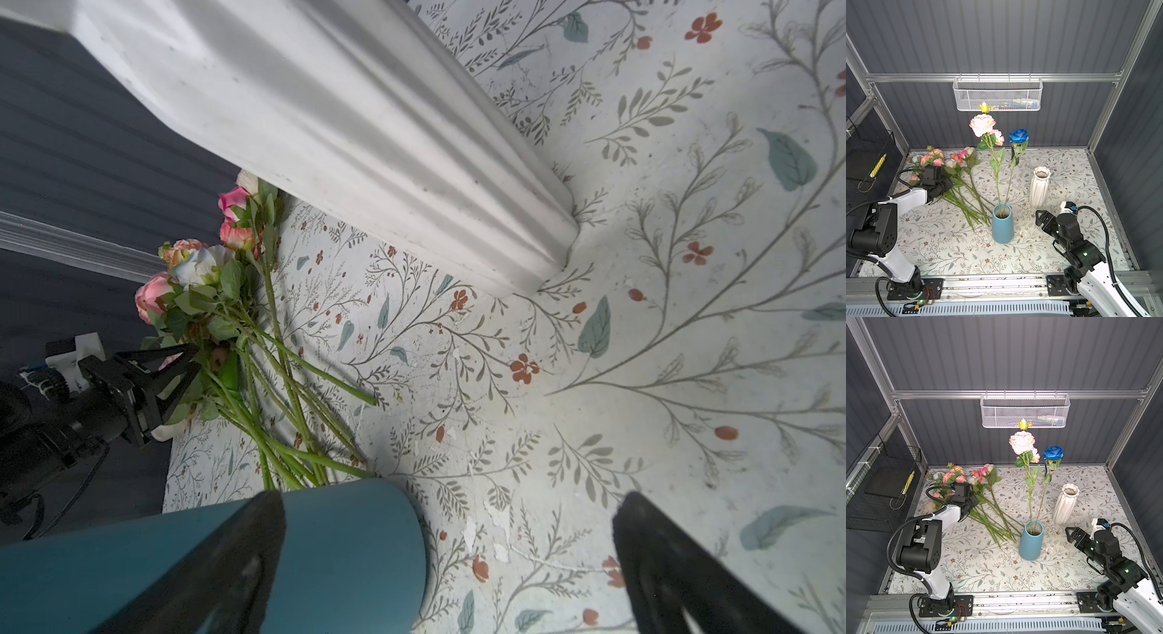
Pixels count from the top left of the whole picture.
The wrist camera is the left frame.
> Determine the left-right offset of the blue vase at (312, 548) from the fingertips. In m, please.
0.071 m to the left
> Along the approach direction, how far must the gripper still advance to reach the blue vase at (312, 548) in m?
0.054 m
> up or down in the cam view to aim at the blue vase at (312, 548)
down
